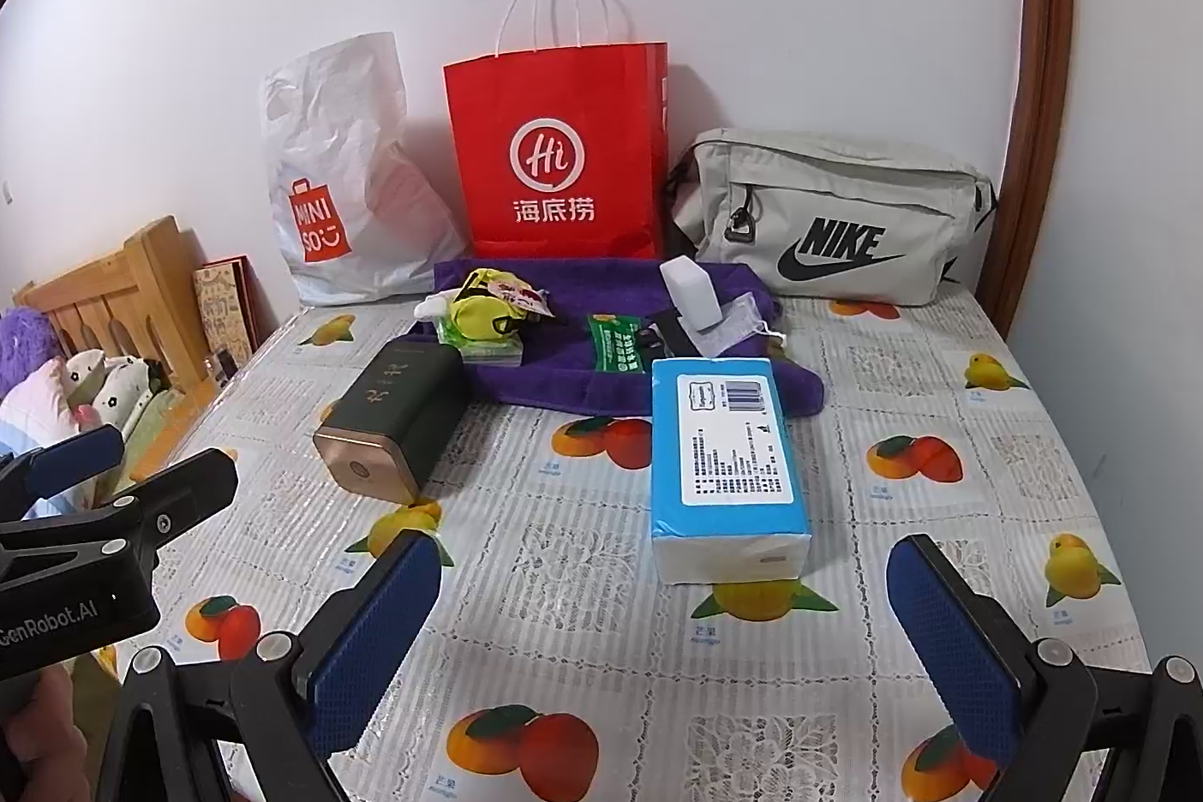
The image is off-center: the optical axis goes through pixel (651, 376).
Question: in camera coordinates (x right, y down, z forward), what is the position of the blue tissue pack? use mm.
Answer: (37, 49, 310)

